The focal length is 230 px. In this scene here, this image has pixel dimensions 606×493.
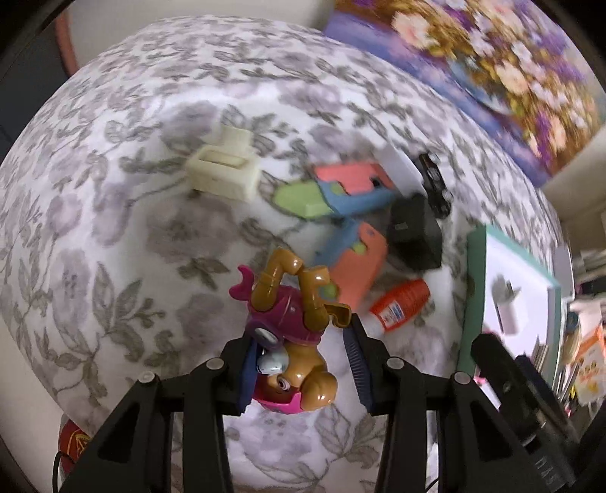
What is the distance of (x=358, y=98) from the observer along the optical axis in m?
0.231

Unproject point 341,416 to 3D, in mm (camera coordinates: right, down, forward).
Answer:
(30, 118, 145)

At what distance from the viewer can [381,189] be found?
17.9cm

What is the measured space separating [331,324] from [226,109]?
22.9cm

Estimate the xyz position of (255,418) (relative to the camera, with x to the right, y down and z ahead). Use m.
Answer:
(-0.033, 0.111, 0.134)

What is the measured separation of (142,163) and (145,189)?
32 mm

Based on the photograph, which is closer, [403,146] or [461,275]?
[461,275]

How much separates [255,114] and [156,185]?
4.75 inches

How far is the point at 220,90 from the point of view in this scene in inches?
7.59

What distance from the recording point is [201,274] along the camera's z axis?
15.4 centimetres

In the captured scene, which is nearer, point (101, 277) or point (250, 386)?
point (250, 386)

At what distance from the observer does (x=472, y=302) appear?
180mm

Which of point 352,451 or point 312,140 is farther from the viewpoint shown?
point 312,140

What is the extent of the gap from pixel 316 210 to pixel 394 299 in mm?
87

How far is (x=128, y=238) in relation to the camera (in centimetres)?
14.8

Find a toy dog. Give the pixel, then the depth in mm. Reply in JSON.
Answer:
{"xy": [291, 334], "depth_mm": 94}

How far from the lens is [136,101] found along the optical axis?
0.181 meters

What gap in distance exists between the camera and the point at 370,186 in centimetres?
17.7
